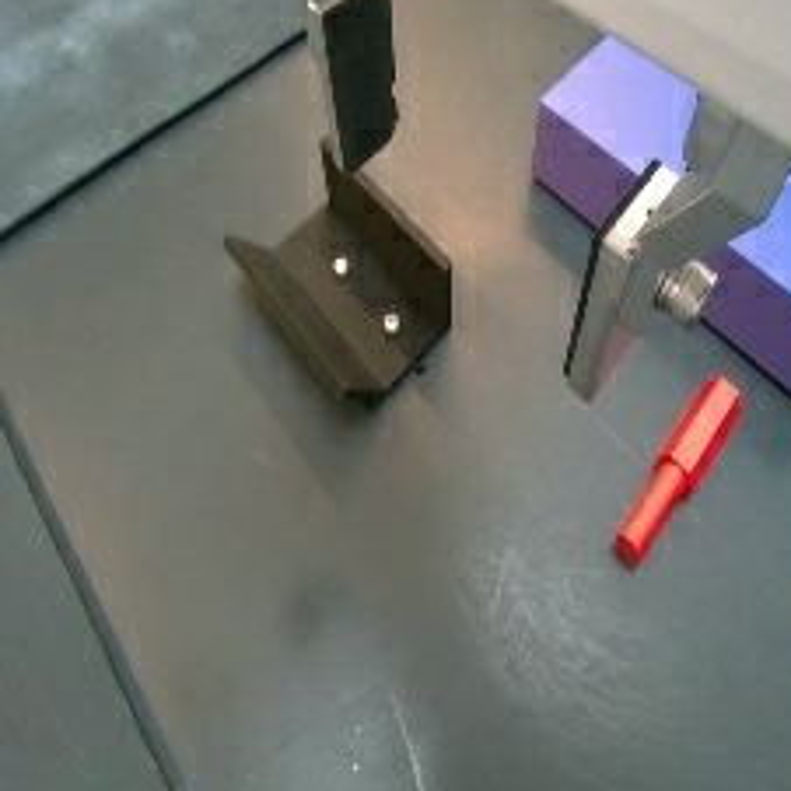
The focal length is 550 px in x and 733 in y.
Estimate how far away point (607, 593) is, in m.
0.285
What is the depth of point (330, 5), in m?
0.145
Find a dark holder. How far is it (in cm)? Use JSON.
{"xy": [358, 288], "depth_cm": 36.2}
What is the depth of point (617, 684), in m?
0.266
